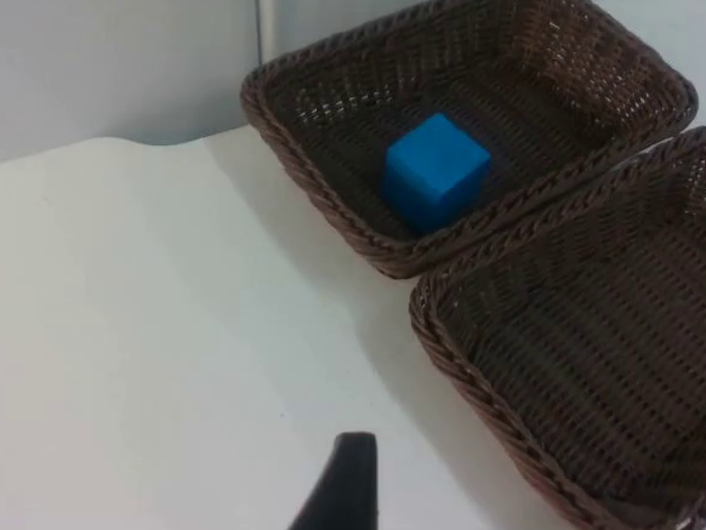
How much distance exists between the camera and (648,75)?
55.8 centimetres

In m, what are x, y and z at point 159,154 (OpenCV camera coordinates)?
(-0.145, -0.083, 0.564)

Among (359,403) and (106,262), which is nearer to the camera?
(359,403)

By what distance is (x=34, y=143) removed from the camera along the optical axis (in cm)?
54.7

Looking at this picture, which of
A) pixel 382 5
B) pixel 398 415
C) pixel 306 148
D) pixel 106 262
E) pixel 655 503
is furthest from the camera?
pixel 382 5

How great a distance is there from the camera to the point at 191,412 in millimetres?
447

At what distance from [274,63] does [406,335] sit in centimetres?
20.8

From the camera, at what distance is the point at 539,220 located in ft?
1.524

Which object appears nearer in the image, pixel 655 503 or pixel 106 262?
pixel 655 503

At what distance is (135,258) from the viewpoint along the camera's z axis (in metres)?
0.509

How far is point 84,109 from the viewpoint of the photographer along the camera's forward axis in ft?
1.783

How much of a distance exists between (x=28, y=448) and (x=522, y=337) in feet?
0.991

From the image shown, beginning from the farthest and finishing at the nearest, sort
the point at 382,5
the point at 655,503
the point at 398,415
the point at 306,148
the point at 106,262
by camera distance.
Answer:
the point at 382,5 > the point at 306,148 > the point at 106,262 > the point at 398,415 > the point at 655,503

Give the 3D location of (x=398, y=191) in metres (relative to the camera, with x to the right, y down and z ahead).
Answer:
(0.031, -0.050, 0.504)

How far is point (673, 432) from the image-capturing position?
0.445 metres

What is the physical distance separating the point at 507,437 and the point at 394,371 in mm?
104

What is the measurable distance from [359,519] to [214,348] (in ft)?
1.305

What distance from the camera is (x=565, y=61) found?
60.1 centimetres

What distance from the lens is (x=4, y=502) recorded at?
41.0 cm

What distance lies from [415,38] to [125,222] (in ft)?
0.832

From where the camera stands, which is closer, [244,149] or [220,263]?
[220,263]

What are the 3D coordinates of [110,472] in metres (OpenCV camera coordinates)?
(-0.137, 0.117, 0.423)

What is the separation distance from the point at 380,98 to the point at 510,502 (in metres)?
0.316
